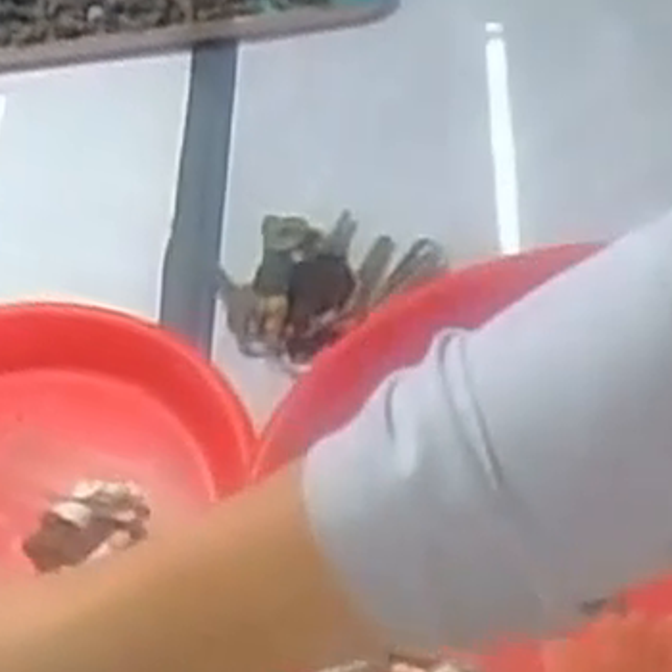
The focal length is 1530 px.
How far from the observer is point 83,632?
40.1cm

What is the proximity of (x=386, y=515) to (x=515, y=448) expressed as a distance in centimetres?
3.7

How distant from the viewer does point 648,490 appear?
0.37m

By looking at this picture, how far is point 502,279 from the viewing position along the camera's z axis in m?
0.64

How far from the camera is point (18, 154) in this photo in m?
0.87

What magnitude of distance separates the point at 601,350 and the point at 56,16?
0.58m

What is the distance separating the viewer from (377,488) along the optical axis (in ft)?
1.25

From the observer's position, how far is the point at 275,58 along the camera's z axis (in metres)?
0.86

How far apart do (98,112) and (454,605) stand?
1.765 ft

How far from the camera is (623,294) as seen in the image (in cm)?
37.0

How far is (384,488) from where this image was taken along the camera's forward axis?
37.8 cm

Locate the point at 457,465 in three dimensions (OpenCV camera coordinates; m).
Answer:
(0.030, 0.032, 0.372)

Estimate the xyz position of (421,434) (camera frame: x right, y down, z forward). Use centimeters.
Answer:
(2.1, 2.5, 37.8)

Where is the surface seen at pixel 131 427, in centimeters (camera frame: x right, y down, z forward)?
(-9.2, 4.1, 68.8)

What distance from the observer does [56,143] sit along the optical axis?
87.0 cm

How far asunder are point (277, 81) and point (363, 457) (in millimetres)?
518
